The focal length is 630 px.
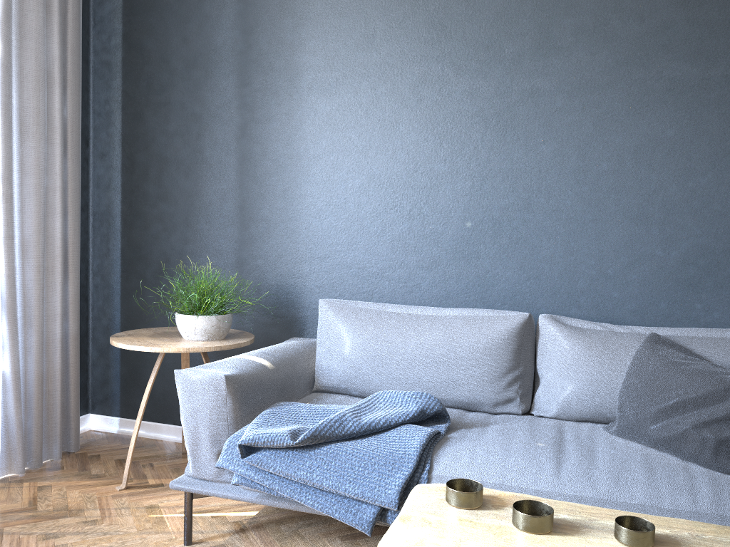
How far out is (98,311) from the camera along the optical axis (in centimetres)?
330

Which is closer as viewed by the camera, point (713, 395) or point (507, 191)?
point (713, 395)

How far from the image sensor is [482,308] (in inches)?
106

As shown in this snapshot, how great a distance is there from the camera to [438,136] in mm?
2713

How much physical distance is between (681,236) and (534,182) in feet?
1.97

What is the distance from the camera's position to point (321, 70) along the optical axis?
2.86 metres

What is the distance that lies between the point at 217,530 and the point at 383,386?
2.58ft

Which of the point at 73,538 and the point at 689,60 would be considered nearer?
the point at 73,538

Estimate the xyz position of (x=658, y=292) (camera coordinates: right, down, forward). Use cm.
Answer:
(115, 3, 248)

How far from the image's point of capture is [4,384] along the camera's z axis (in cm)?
263

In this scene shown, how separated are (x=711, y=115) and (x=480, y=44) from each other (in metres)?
0.94

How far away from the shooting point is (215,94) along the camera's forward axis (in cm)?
303

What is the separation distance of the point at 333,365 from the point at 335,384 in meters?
0.08

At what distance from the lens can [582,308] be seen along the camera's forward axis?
2.57 meters

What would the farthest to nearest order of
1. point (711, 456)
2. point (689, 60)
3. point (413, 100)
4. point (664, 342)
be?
point (413, 100) → point (689, 60) → point (664, 342) → point (711, 456)

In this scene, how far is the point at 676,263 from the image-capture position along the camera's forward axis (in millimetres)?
2454

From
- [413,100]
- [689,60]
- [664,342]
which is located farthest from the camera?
[413,100]

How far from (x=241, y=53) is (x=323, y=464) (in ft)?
6.57

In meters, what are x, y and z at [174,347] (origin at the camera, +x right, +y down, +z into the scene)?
(-0.73, 0.25, 2.43)

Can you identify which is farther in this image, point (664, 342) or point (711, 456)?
point (664, 342)

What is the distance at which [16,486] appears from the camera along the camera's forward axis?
8.41 ft

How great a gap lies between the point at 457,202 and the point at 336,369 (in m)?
0.88

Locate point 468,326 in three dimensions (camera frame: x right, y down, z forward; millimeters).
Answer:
(388, 162, 2379)
